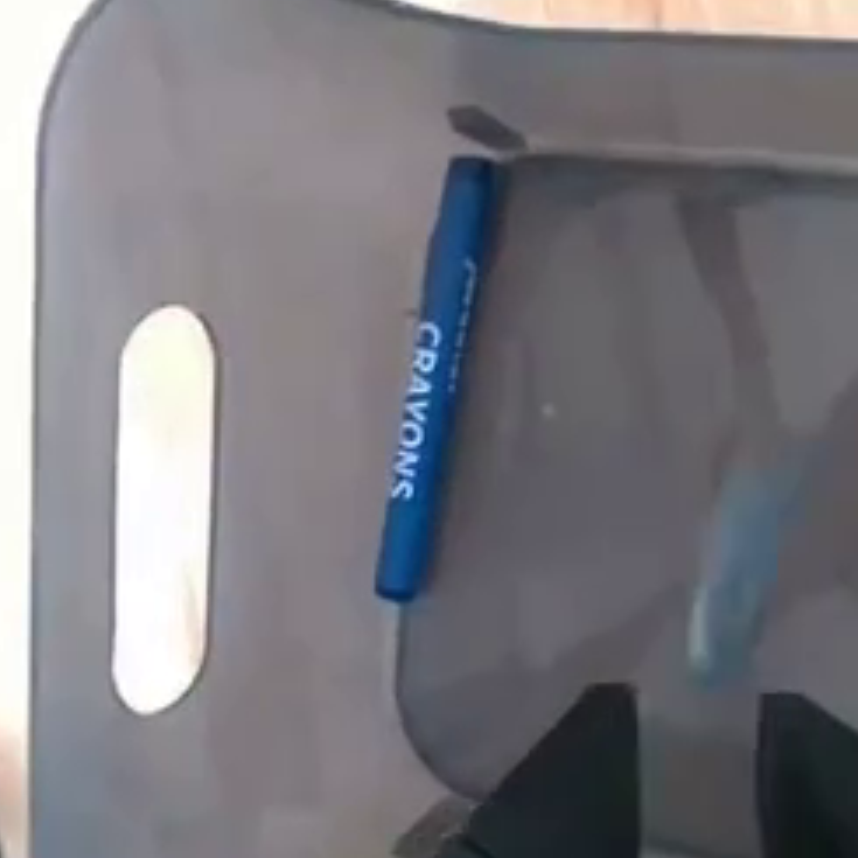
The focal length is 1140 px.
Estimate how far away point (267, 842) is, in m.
0.233
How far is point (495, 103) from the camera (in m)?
0.193
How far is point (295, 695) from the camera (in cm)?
22.4
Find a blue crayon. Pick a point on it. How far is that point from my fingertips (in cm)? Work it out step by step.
Where the fingertips would meet: at (712, 725), depth: about 10.9 cm
Blue crayon: at (474, 176), depth: about 19.0 cm
Ahead = object depth - fingertip depth = 19.0 - 10.9 = 8.1 cm
Right of the fingertips: about -3.2 cm
Down from the fingertips: about -7.8 cm
Total distance = sqrt(ahead^2 + right^2 + down^2) = sqrt(8.1^2 + (-3.2)^2 + (-7.8)^2) = 11.7 cm
